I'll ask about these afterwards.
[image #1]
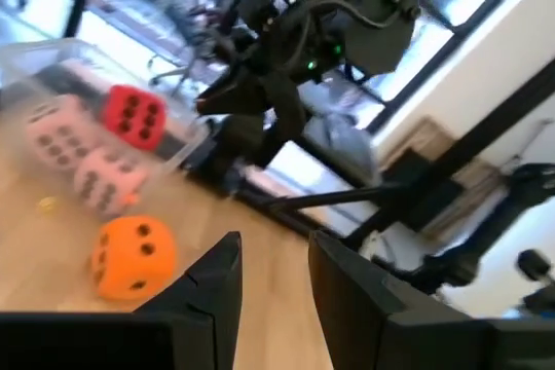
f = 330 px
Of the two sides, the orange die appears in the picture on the left.
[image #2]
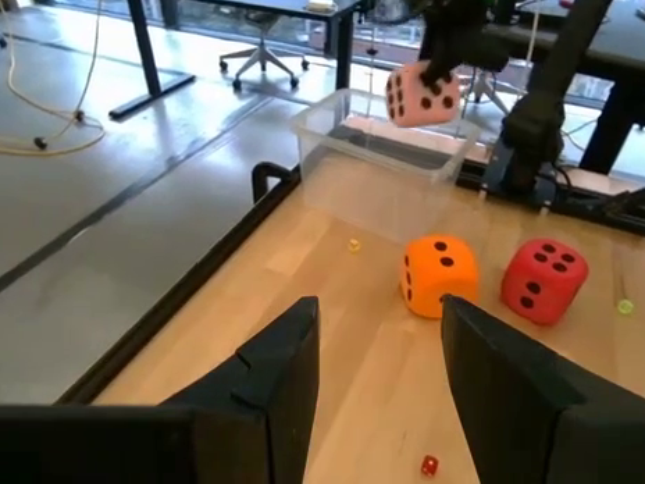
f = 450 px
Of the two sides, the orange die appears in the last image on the right.
